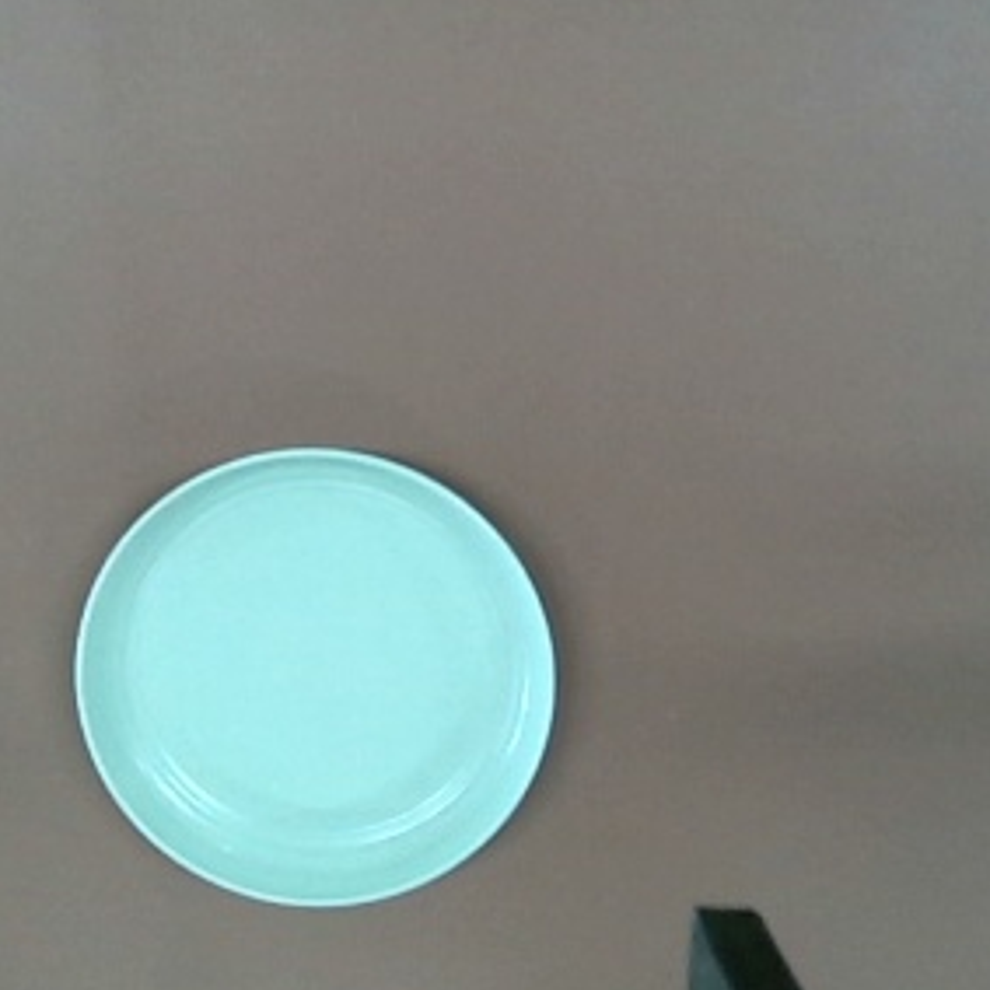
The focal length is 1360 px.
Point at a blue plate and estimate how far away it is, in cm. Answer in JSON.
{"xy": [309, 659], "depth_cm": 57.9}
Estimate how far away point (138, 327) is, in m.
0.561
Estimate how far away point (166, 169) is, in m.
0.549
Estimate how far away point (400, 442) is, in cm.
56.5
